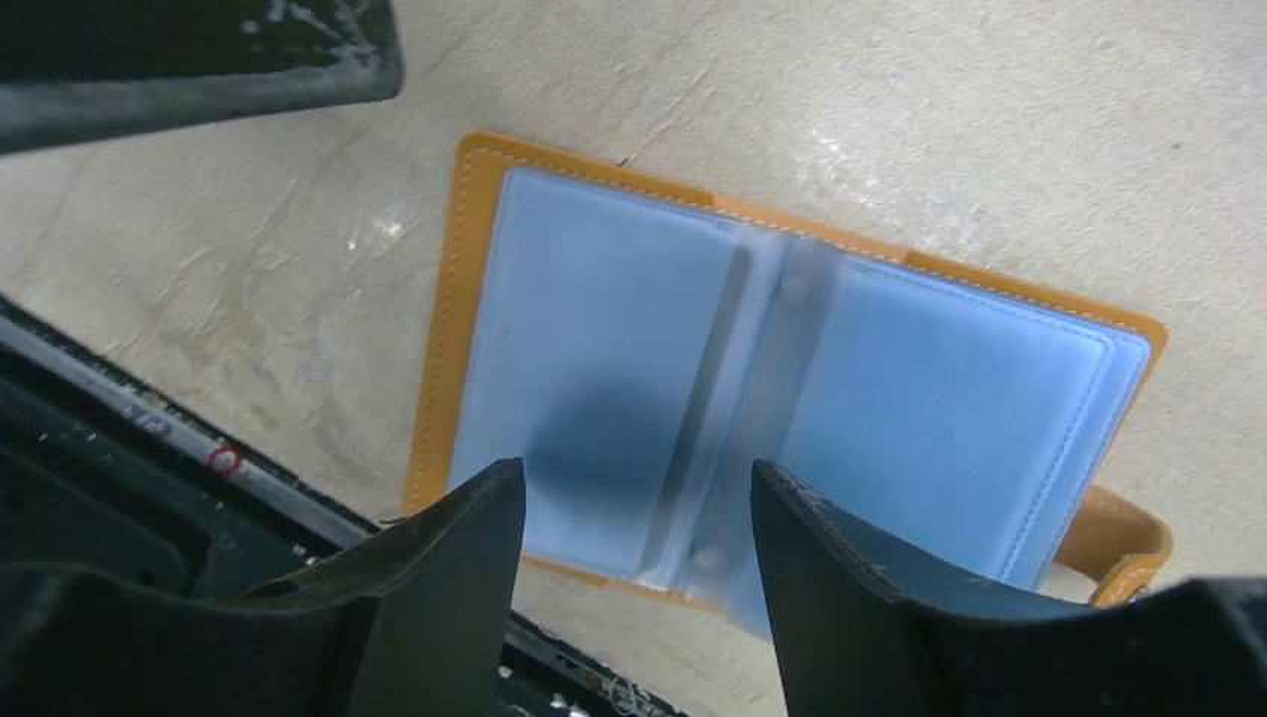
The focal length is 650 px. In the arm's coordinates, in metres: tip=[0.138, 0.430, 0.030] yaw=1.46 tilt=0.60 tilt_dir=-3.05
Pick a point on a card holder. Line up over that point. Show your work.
Card holder: pixel (692, 342)
Where the gripper would land: (642, 467)
Error right in the picture: about 0.012 m
Error up in the picture: about 0.031 m
Picture right, in the arm's axes = (cos(yaw), sin(yaw)) = (cos(1.46), sin(1.46)) = (0.111, 0.994)
Picture up, in the arm's axes = (-sin(yaw), cos(yaw)) = (-0.994, 0.111)
Move = error right * picture right + error up * picture up = 0.012 * (0.111, 0.994) + 0.031 * (-0.994, 0.111) = (-0.029, 0.015) m
Target = tip + move = (0.138, 0.430) + (-0.029, 0.015) = (0.109, 0.445) m
Distance to move = sqrt((-0.029)^2 + 0.015^2) = 0.033 m
Lined up to begin with (within 0.02 m)? 0.033 >= 0.02, so no
